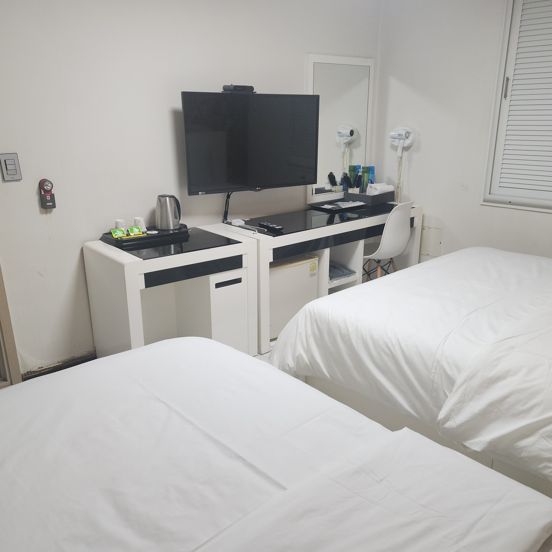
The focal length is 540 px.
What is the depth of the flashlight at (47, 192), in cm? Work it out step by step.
Edges: (45, 178), (48, 209)
Actual size ~ 15.3 cm
Size in the image = sqrt((48 - 45)**2 + (209 - 178)**2) = 31 px
Distance from the camera = focal length * actual size / size in the image = 540 * 15.3 / 31 = 266.5 cm
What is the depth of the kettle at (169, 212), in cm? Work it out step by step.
Edges: (168, 194), (168, 229)
Actual size ~ 20.2 cm
Size in the image = 229 - 194 = 35 px
Distance from the camera = focal length * actual size / size in the image = 540 * 20.2 / 35 = 311.7 cm
